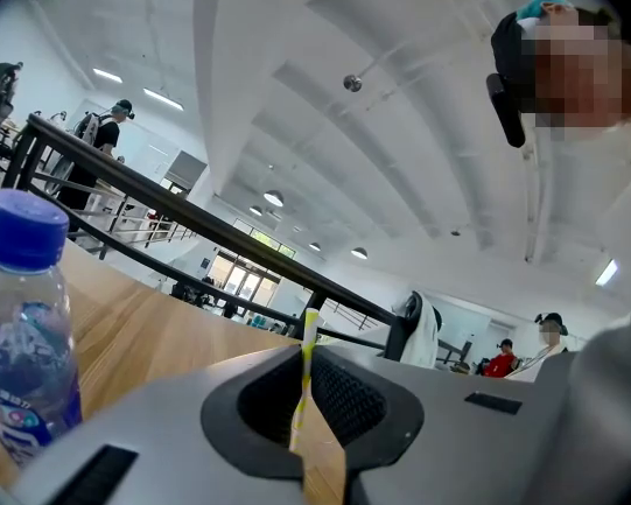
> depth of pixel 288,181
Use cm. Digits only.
553.4
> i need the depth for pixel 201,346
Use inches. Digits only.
11.6
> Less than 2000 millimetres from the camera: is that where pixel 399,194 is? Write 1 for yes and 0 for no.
0
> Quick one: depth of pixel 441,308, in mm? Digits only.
4965
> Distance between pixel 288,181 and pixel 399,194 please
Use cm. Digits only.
339.4
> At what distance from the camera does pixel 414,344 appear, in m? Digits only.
0.673
